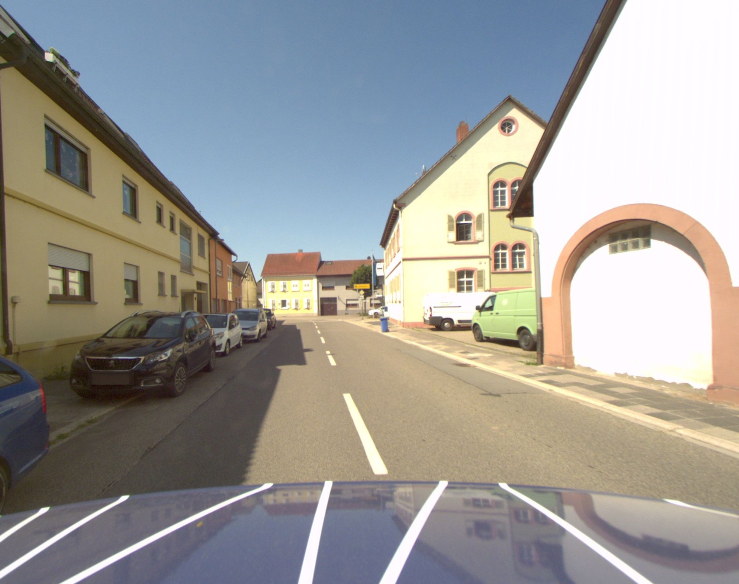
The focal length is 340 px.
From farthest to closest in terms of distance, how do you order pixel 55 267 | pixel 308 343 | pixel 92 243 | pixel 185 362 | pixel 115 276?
pixel 308 343 > pixel 115 276 > pixel 92 243 > pixel 55 267 > pixel 185 362

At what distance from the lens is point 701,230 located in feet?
18.5

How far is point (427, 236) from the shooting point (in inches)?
903

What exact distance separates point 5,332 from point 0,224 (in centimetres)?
211

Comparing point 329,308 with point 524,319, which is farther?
point 329,308

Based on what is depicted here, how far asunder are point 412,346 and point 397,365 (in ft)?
16.1

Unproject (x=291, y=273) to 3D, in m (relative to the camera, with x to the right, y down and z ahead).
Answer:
(-13.89, -3.16, 58.12)

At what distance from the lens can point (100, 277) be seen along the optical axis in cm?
915

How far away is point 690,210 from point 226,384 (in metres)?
8.87

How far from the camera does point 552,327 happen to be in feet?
27.8

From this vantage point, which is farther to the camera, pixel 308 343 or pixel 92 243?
pixel 308 343

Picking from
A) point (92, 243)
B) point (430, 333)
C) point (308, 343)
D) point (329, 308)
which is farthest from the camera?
point (329, 308)

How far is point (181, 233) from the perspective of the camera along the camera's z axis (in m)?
17.0

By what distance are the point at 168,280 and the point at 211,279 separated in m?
7.87

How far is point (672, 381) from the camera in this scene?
6215 millimetres

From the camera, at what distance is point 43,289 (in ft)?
22.5

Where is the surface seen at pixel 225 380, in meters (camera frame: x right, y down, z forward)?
(-3.54, 2.15, 7.79)

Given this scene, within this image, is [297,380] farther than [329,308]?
No

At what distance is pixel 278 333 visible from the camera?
23.2 m

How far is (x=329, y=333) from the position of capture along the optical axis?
2134cm

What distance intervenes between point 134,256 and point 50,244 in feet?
13.8

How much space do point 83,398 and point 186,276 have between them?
1341cm

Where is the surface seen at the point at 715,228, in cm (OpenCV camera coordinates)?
(480, -86, 548)
